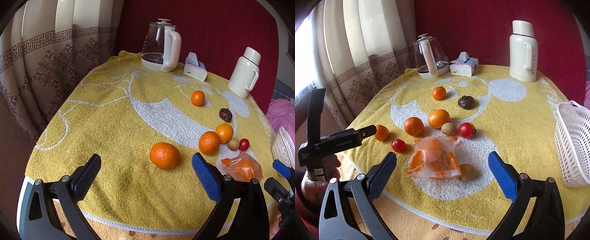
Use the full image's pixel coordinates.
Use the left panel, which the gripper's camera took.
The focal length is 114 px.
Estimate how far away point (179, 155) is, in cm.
14.1
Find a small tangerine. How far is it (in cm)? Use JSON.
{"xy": [197, 98], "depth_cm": 24.9}
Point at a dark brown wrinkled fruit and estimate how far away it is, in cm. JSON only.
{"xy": [225, 115], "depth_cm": 23.2}
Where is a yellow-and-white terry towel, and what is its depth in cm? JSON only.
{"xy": [103, 129], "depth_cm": 18.1}
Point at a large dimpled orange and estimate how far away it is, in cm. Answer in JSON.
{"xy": [164, 155], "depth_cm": 13.0}
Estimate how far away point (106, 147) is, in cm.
16.0
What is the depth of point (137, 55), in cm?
41.6
